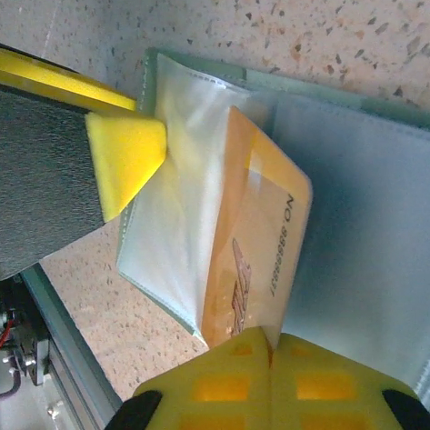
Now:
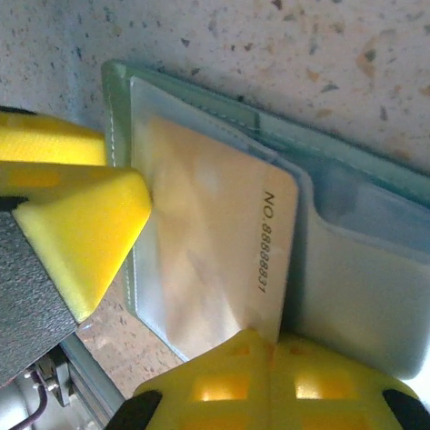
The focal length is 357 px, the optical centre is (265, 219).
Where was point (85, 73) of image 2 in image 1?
[115, 65]
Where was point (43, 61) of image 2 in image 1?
[83, 58]
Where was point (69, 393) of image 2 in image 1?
[44, 372]
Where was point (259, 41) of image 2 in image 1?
[236, 39]
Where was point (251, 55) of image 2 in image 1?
[230, 49]
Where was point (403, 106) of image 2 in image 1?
[314, 78]
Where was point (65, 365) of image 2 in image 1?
[45, 342]
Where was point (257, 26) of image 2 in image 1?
[236, 30]
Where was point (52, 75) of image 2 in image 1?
[88, 68]
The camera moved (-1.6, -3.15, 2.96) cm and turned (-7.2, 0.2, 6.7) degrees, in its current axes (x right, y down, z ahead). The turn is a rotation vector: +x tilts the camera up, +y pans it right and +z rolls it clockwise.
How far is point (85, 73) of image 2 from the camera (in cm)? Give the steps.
Same point in image 1: (115, 65)
Lens distortion: small
Without the rotation = (115, 65) rotated by (7.2, -0.2, -6.7) degrees = (83, 29)
Shift in y = 29 - 73 = -44 px
Pixels from centre = 29 - 219 = -190 px
Depth = (focal length × move down - pixels from centre × move ahead) / shift = (357 × (-3.15) - (-190) × 2.96) / (-44) = (-1124.55 - (-562.4)) / (-44) = -562.15 / (-44) = 12.8 cm
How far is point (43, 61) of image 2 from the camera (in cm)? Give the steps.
Same point in image 1: (83, 58)
Lens distortion: small
Without the rotation = (83, 58) rotated by (7.2, -0.2, -6.7) degrees = (48, 25)
Shift in y = 25 - 61 = -36 px
Pixels from centre = 25 - 219 = -194 px
Depth = (focal length × move down - pixels from centre × move ahead) / shift = (357 × (-3.15) - (-194) × 2.96) / (-36) = (-1124.55 - (-574.24)) / (-36) = -550.31 / (-36) = 15.3 cm
